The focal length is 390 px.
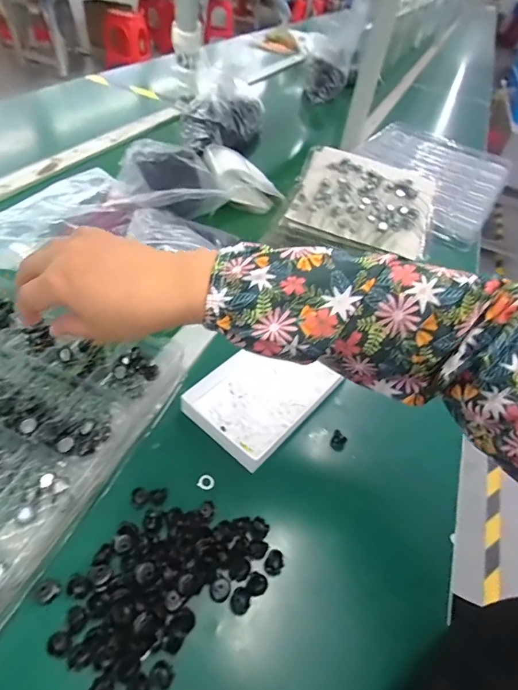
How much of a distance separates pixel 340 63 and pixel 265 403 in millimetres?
1260

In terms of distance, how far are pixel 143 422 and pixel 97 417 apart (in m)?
0.04

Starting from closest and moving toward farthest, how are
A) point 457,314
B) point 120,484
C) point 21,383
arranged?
point 457,314, point 120,484, point 21,383

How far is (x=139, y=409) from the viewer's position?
1.252 ft

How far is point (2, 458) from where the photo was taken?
13.40 inches

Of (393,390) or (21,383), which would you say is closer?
(393,390)

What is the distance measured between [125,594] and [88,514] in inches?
2.84

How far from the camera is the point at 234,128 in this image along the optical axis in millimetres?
858

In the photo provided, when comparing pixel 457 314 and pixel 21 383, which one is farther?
pixel 21 383

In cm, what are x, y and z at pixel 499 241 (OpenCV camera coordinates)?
(136.9, -58.6, 223.6)

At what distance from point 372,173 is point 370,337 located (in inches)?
17.89

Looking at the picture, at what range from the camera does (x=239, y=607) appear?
11.50 inches

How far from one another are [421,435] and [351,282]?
0.23 m

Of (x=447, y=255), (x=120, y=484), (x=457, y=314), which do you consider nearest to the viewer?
(x=457, y=314)

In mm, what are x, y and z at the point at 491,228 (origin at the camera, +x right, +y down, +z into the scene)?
(1252, -625, 2115)

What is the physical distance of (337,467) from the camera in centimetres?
46.4

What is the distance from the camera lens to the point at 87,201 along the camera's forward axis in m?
0.64

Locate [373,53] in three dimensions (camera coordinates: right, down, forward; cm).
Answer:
(23.6, -60.1, 81.1)

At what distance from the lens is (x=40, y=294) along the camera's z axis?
0.26 meters

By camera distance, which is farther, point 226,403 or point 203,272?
point 226,403

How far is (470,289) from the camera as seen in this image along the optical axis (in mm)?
250

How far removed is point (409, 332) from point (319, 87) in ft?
4.16

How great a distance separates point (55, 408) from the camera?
370 mm
